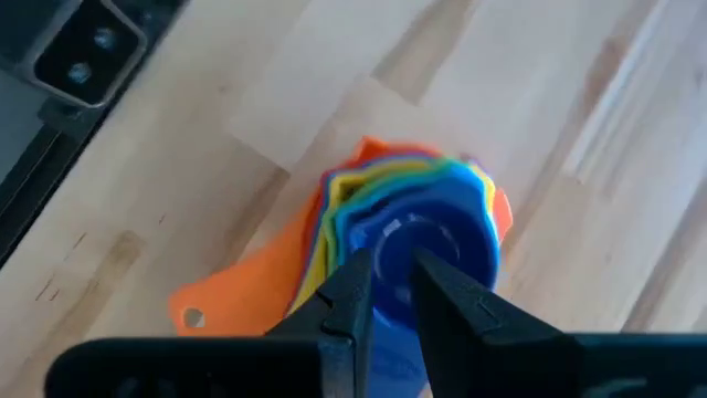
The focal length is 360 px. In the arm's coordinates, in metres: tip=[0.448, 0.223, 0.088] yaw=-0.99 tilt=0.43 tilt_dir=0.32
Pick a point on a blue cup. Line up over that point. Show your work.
Blue cup: at (414, 239)
Where the gripper would land: (382, 254)
Gap right in the picture ≈ 0.012 m
Gap up in the picture ≈ 0.005 m
Picture right, in the arm's axes = (cos(yaw), sin(yaw)) = (cos(-0.99), sin(-0.99)) = (0.549, -0.836)
Picture up, in the arm's axes = (-sin(yaw), cos(yaw)) = (0.836, 0.549)
Move = gap right * picture right + gap up * picture up = 0.012 * (0.549, -0.836) + 0.005 * (0.836, 0.549) = (0.011, -0.007) m
Goal = tip + move = (0.448, 0.223) + (0.011, -0.007) = (0.459, 0.216) m
Length of the move = sqrt(0.011^2 + (-0.007)^2) = 0.013 m
Lined up to begin with (within 0.02 m)? 0.013 < 0.02, so yes
